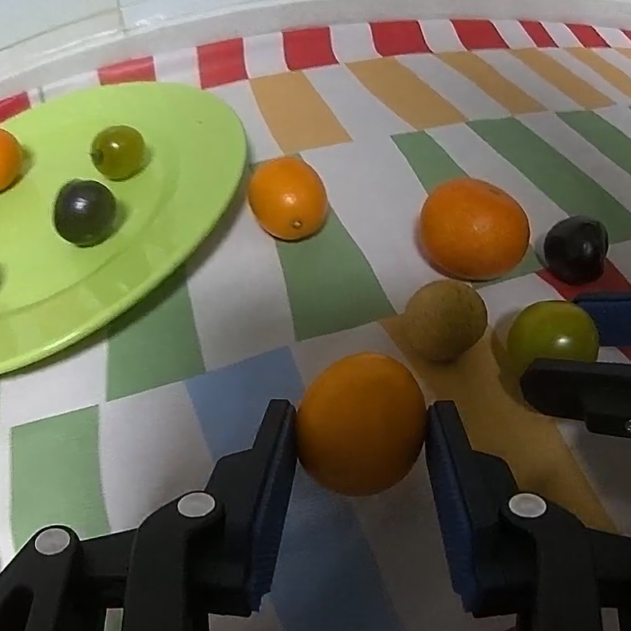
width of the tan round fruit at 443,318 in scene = 2.7 centimeters
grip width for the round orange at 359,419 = 3.1 centimeters
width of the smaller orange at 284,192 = 3.0 centimeters
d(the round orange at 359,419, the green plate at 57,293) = 14.0 centimeters
